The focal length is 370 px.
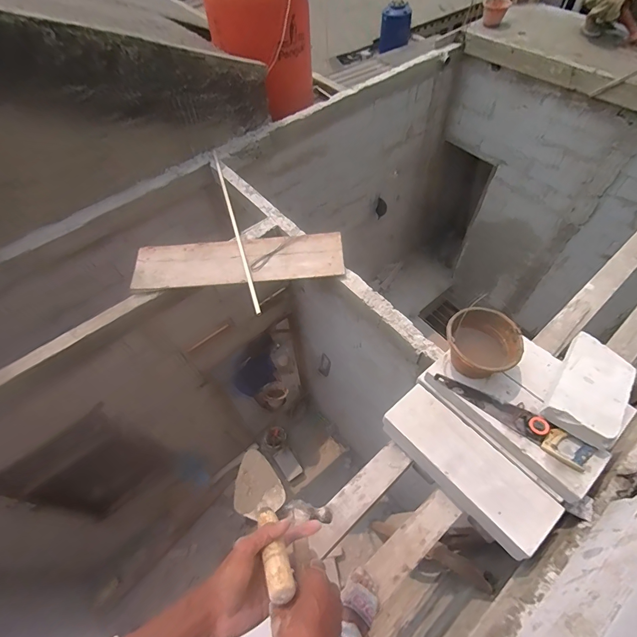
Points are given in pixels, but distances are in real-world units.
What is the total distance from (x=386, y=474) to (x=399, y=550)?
256 millimetres

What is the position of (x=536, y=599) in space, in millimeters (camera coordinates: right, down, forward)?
(680, 877, 1149)

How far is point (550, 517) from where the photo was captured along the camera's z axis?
117.3cm

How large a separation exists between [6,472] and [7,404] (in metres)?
0.568

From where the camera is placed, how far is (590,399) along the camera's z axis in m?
1.241

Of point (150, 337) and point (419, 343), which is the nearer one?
point (419, 343)

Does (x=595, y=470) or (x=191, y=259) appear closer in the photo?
(x=595, y=470)

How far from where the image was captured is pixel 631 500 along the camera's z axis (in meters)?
1.173

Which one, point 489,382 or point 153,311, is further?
point 153,311

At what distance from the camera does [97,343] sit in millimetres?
2109

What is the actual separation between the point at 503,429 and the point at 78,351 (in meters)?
2.128

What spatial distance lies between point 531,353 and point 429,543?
2.690 feet

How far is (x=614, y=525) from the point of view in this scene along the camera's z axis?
3.762 feet

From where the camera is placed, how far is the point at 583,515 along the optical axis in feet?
4.174

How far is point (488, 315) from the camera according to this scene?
1.372 meters

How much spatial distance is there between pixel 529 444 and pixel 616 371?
414 mm

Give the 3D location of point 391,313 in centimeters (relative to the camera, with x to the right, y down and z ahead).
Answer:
(39.6, -2.9, 199.5)

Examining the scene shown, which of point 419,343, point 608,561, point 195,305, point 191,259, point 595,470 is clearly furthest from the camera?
point 195,305

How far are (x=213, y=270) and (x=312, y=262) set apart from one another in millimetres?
582

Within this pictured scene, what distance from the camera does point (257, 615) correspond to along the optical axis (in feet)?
1.598

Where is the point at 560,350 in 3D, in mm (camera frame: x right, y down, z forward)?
(1140, 152, 1730)

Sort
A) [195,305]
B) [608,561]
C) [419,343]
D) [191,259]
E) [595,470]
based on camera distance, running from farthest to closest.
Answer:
[195,305] > [191,259] > [419,343] > [595,470] > [608,561]

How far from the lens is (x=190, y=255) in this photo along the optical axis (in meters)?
2.229
